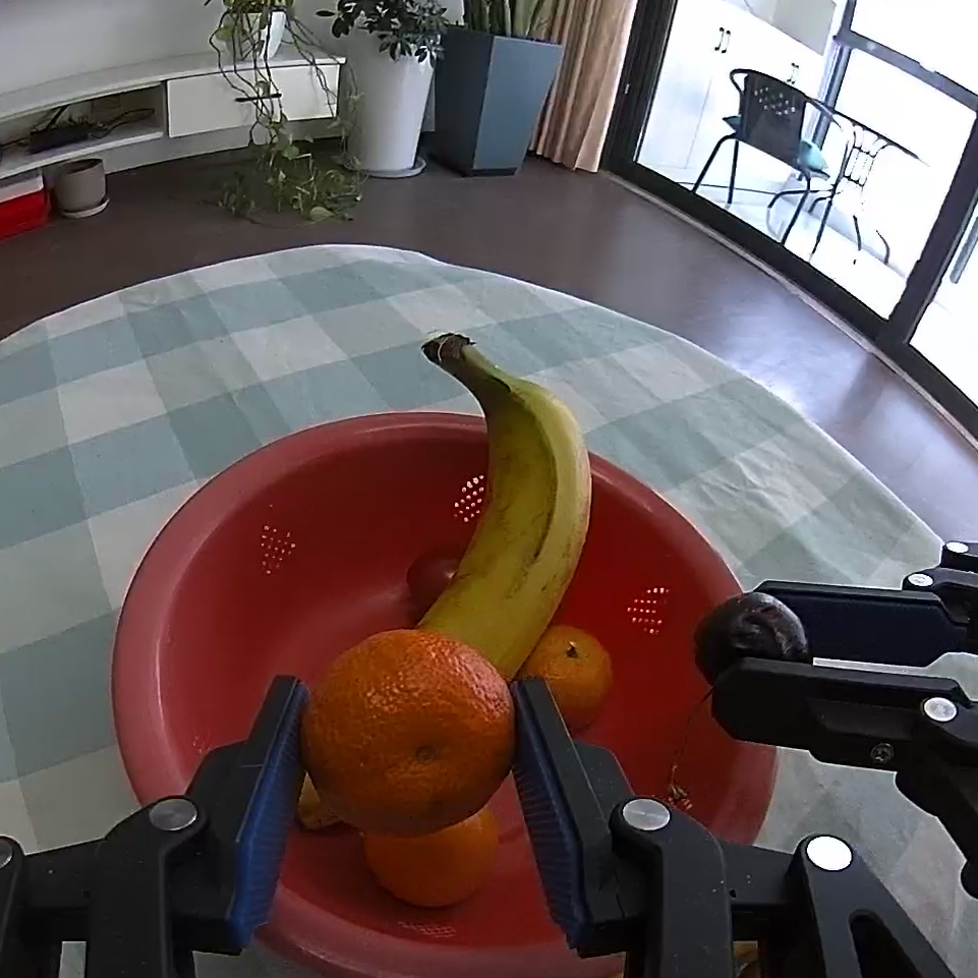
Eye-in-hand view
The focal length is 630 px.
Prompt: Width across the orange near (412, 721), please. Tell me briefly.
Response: Maybe 3.6 cm.

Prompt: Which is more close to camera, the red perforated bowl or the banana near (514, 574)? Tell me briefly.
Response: The banana, by the look of it.

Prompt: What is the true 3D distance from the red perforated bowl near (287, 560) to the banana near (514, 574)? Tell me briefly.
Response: About 8.0 cm apart.

